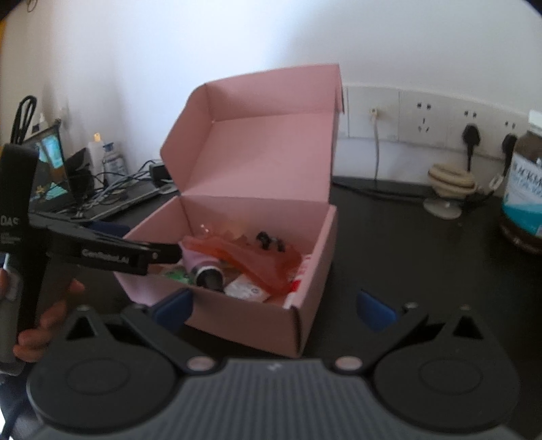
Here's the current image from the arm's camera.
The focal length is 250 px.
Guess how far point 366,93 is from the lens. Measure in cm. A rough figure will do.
The depth is 34 centimetres.
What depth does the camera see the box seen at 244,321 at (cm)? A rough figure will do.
The camera is 15 centimetres from the box seen at 244,321.
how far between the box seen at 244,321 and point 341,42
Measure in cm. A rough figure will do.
Roughly 42 centimetres in a straight line.
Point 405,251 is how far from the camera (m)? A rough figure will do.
It's 0.24 metres away.
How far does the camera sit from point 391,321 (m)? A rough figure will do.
It's about 0.09 metres away.
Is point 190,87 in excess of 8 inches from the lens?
yes
